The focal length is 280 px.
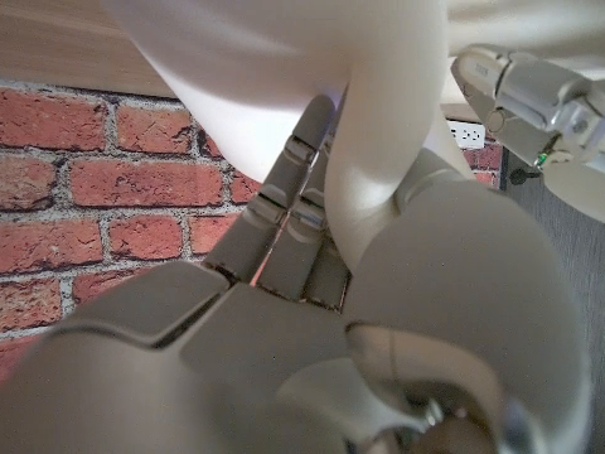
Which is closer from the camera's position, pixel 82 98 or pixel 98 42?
pixel 98 42

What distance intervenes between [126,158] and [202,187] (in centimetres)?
9.7

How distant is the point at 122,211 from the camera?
42.7cm

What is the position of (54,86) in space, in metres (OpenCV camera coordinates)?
(-0.294, -0.156, 0.393)

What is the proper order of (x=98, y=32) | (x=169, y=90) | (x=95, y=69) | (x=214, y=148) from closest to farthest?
1. (x=98, y=32)
2. (x=95, y=69)
3. (x=169, y=90)
4. (x=214, y=148)

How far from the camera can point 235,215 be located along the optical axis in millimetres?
479

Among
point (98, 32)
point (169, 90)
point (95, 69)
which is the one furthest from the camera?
point (169, 90)

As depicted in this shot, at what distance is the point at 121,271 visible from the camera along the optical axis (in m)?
0.432

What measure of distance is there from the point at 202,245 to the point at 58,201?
0.171 metres

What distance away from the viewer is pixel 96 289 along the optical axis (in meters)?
0.425

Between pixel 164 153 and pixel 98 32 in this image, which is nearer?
pixel 98 32

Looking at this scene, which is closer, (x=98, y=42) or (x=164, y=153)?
(x=98, y=42)

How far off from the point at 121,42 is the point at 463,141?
0.559 meters

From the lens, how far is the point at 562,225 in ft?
4.269

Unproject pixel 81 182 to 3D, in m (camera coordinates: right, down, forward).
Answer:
(-0.279, -0.052, 0.408)

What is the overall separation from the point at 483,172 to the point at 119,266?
0.796m

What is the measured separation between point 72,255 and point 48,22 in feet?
0.864

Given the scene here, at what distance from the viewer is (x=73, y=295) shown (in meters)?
0.418

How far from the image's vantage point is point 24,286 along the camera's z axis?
1.315 ft

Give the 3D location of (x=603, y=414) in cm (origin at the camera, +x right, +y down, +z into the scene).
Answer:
(149.7, 86.5, 116.7)

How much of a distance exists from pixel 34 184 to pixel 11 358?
0.204m

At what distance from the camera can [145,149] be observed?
0.430 meters

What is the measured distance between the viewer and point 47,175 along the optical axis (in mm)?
397
